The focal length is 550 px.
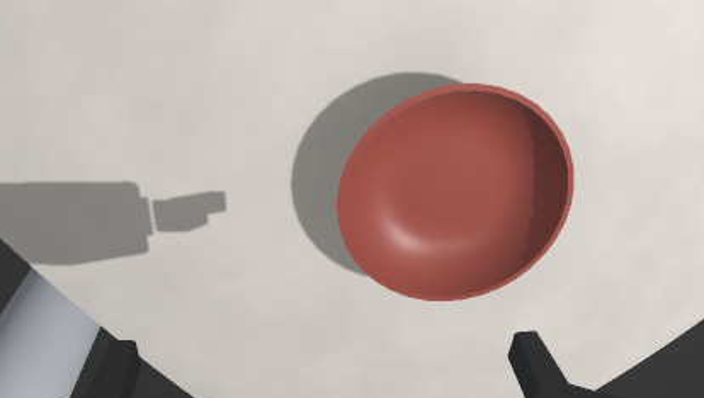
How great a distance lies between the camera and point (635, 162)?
0.861ft

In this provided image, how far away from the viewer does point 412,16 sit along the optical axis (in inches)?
8.73

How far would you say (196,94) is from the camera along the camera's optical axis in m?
0.232

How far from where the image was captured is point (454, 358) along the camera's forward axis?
0.319 meters

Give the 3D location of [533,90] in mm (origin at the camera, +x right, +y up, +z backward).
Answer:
(84, 50, -241)

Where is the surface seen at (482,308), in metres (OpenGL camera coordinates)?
(0.075, -0.062, -0.301)

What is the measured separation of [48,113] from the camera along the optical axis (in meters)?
0.229

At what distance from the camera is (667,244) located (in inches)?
11.42

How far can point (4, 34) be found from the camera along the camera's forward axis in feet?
0.684

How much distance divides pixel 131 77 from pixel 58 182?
0.071m

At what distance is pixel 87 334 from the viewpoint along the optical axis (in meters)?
0.438
